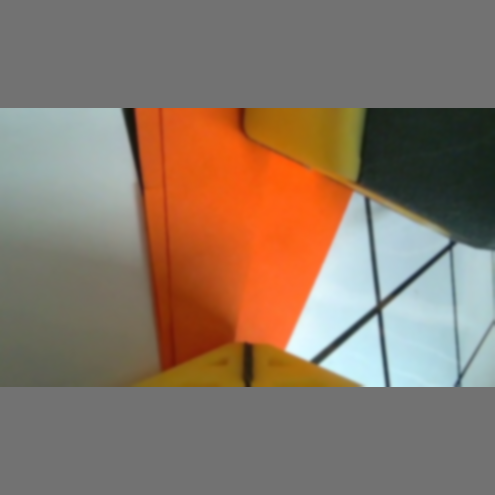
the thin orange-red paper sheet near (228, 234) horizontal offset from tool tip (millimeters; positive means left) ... +6
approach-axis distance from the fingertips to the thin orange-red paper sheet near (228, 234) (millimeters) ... 20
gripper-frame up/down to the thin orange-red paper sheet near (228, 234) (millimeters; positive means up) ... +29
